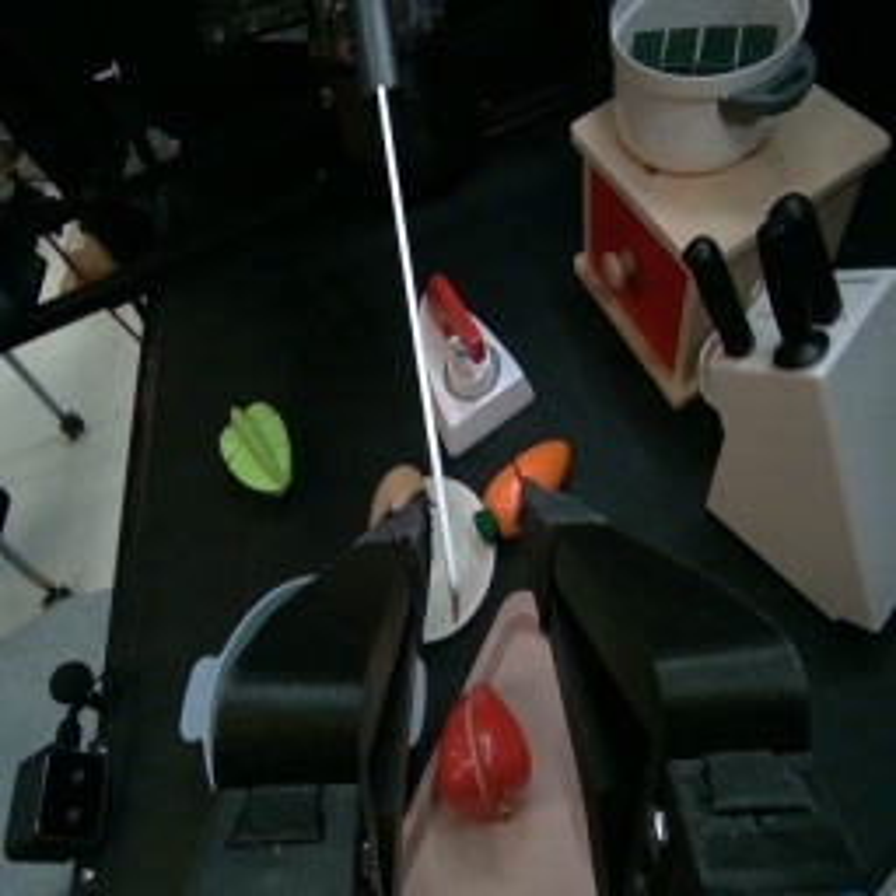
[request] For someone standing opposite the camera and facing it, is the white knife block at column 813, row 404 to their left or right of the tomato at column 488, row 747?
[reply] left
[request] With the camera looking straight north, which compass direction, west or east, leads from the red-and-white grinder toward the white knife block at column 813, row 404?
[reply] east
[request] If y increases upward from the bottom of the image, is the y of the red-and-white grinder minus the y of the tomato at column 488, row 747 negative or positive?
[reply] positive
[request] In a top-to-bottom list of what's in the photo, would the red-and-white grinder be placed after the tomato at column 488, row 747?
[reply] no
